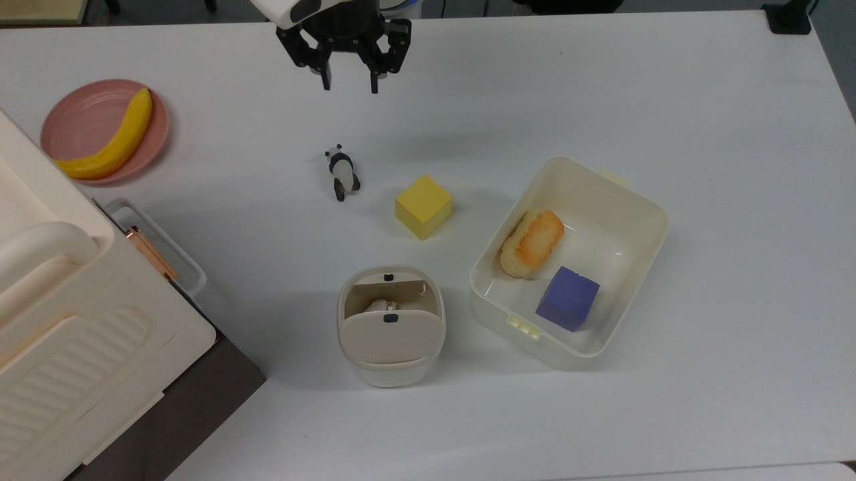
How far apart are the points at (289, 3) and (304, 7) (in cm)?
1.7
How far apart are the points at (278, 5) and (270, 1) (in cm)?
0.8
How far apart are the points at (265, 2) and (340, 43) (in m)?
0.14
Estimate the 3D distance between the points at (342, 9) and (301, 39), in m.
0.12
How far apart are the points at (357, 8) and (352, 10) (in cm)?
0.5
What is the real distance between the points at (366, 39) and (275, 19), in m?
0.14
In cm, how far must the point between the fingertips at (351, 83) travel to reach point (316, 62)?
6.3
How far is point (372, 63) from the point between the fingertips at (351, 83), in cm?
6.5
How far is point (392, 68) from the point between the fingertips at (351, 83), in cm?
7.3
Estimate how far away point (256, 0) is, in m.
0.51
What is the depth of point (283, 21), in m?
0.51
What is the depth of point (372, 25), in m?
0.60
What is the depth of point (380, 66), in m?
0.67
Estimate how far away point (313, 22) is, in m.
0.58
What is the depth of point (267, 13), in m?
0.51
